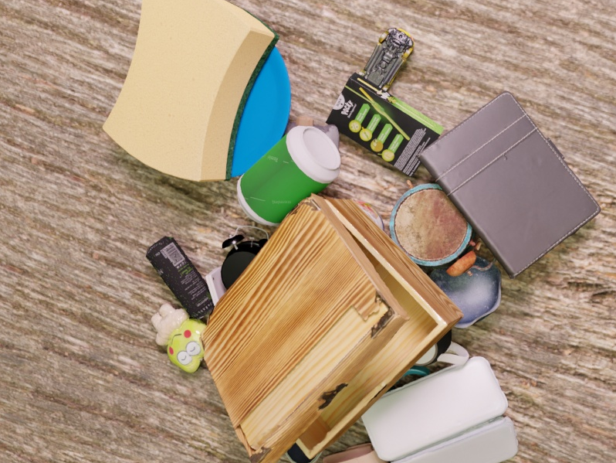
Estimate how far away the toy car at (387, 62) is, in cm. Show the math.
Opposite edges: (404, 30), (371, 83)
Physical size ~ 8.7 cm
Apparent size = sqrt((404 - 371)**2 + (83 - 30)**2) = 62 px
Focal length ~ 710 px
Distance = focal length * physical size / apparent size = 710 * 8.7 / 62 = 99.6 cm
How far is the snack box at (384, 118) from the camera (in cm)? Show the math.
Opposite edges: (344, 86), (432, 143)
Physical size ~ 14.9 cm
Apparent size = sqrt((432 - 344)**2 + (143 - 86)**2) = 105 px
Distance = focal length * physical size / apparent size = 710 * 14.9 / 105 = 100.8 cm
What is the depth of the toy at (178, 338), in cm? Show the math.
Opposite edges: (182, 309), (182, 370)
Physical size ~ 10.0 cm
Apparent size = 370 - 309 = 61 px
Distance = focal length * physical size / apparent size = 710 * 10.0 / 61 = 116.4 cm
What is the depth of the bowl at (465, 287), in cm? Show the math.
Opposite edges: (436, 268), (466, 327)
Physical size ~ 9.5 cm
Apparent size = sqrt((466 - 436)**2 + (327 - 268)**2) = 66 px
Distance = focal length * physical size / apparent size = 710 * 9.5 / 66 = 102.2 cm
